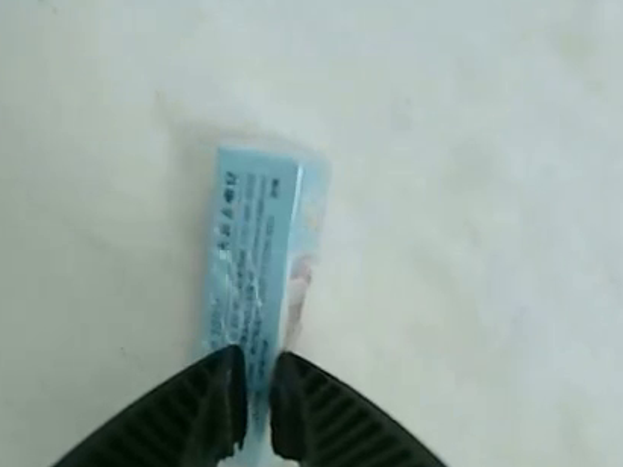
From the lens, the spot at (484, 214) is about 135 mm away.
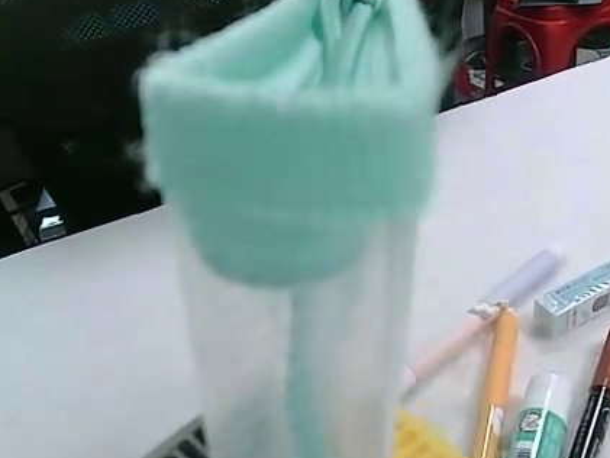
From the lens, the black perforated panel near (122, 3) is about 523 mm away.
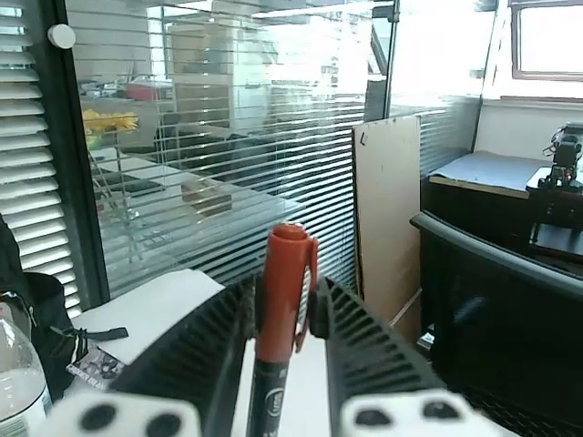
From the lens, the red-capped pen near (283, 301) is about 131 mm away.
